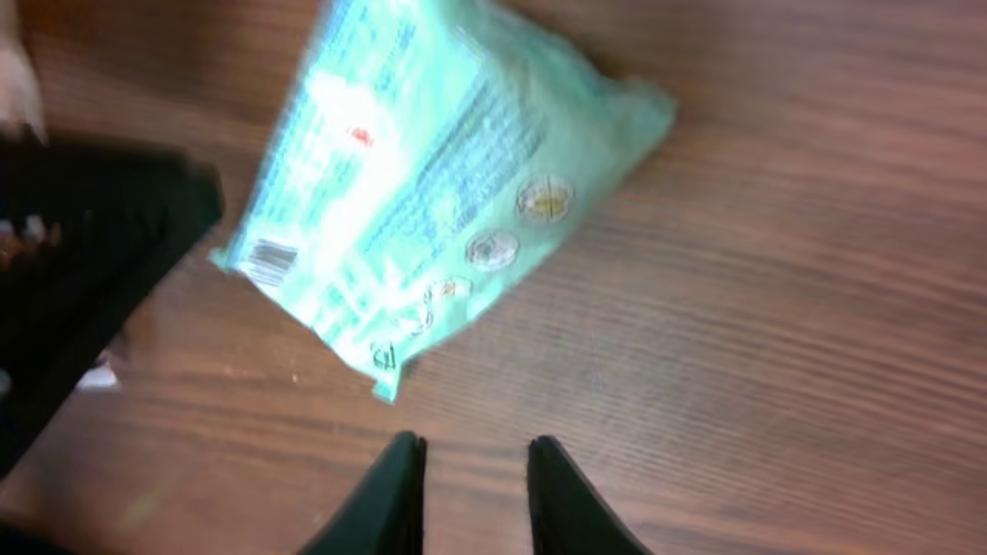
[request] Could you tell me how far to the left or right the mint-green packet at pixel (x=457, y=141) is from the fingers? Use mm.
[reply] 7 to the left
[request] Along the gripper's own up/down axis, how far is the mint-green packet from the gripper's pointing line? Use mm.
[reply] 52 up
[request] how far away is the mint-green packet from the camera in this shot
Use mm. Just the number.
[reply] 109
